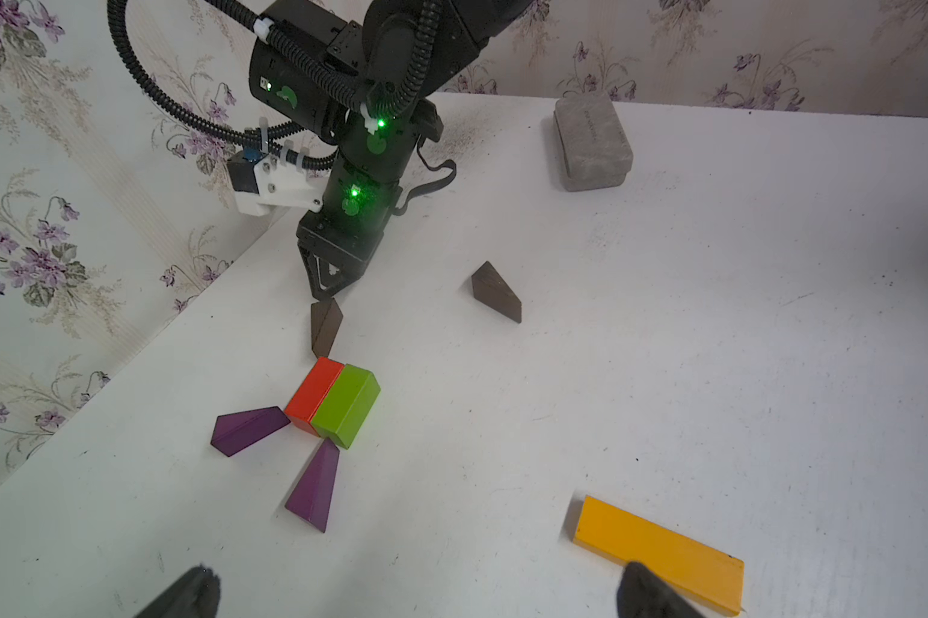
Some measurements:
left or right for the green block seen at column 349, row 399 left
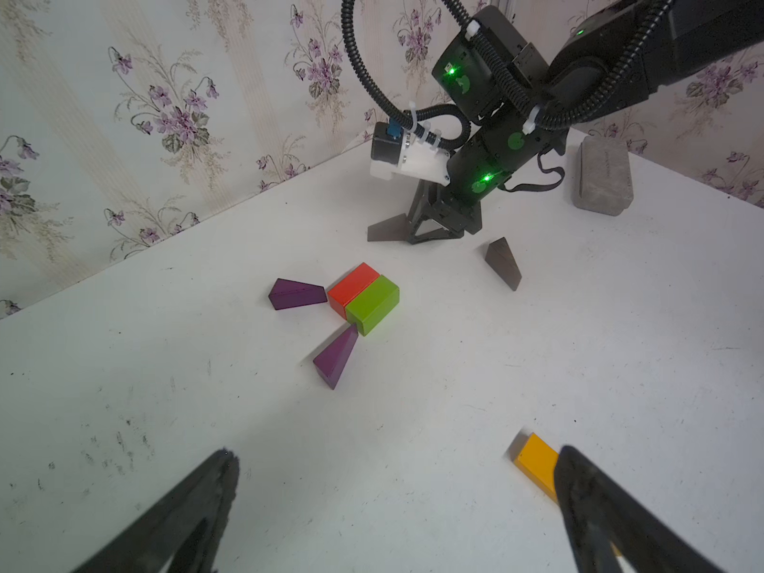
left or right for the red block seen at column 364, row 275 left
